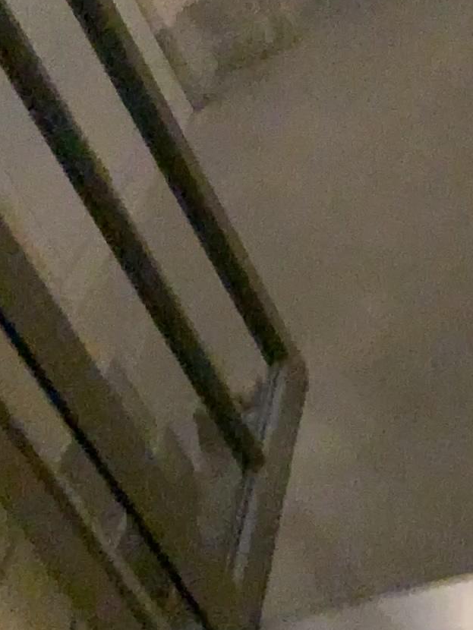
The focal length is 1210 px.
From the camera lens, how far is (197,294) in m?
2.58

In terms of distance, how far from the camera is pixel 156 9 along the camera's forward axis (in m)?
4.99

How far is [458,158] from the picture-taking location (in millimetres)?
3315

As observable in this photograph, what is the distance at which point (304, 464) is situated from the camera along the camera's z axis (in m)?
2.32

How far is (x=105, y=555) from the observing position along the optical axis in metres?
1.97

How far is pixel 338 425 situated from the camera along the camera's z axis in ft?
7.87

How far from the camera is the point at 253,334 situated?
8.27 feet

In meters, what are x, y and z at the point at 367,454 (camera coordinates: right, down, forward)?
(0.25, 0.26, 2.26)

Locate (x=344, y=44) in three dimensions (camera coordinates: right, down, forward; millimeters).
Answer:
(428, -1066, 4783)

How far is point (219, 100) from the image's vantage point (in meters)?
4.79

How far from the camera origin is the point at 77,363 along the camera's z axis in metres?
1.77
